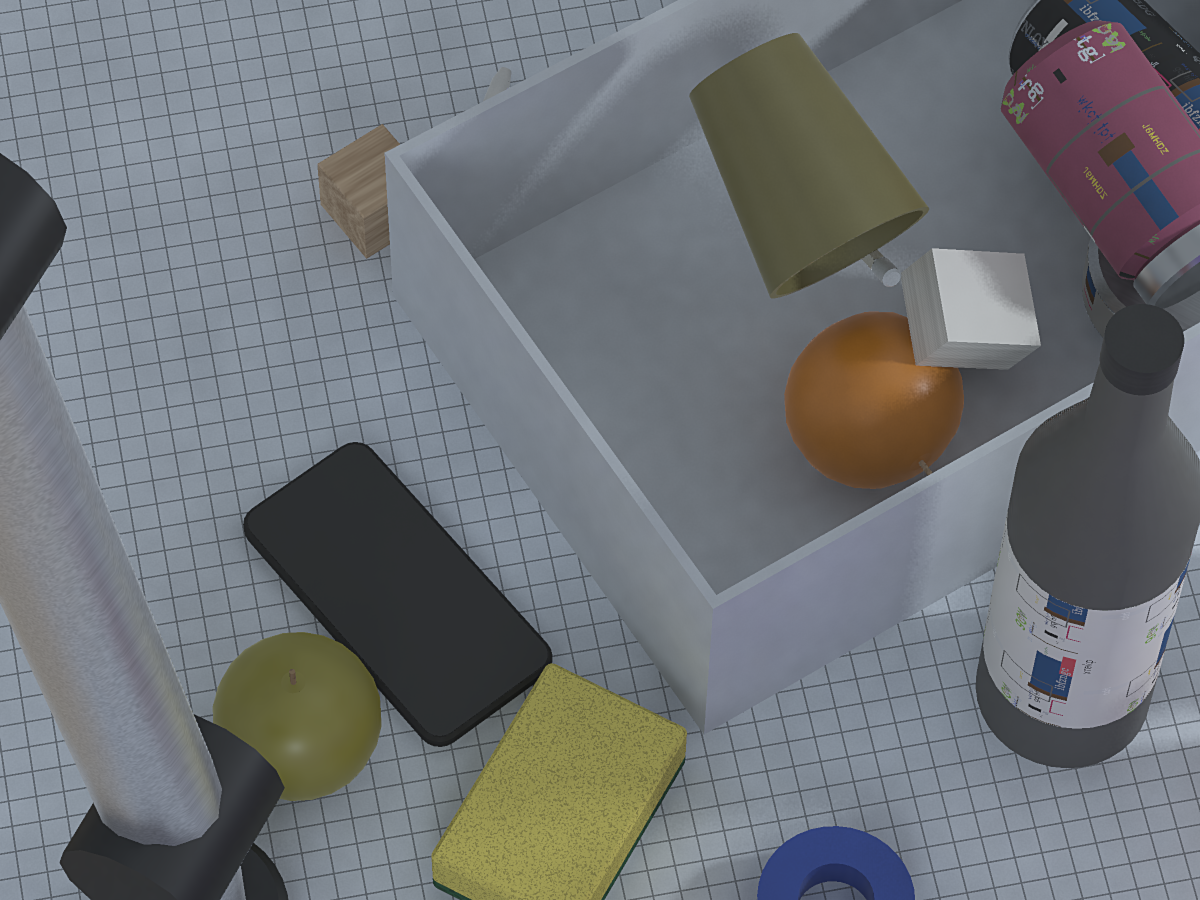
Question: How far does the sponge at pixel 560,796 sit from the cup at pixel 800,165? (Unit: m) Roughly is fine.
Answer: approximately 0.3 m

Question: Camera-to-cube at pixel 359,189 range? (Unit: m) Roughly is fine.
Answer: approximately 2.0 m

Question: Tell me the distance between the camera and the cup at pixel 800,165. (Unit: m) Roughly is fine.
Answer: approximately 1.9 m

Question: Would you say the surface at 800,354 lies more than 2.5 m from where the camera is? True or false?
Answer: false

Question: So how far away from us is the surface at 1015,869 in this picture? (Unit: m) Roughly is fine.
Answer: approximately 1.9 m

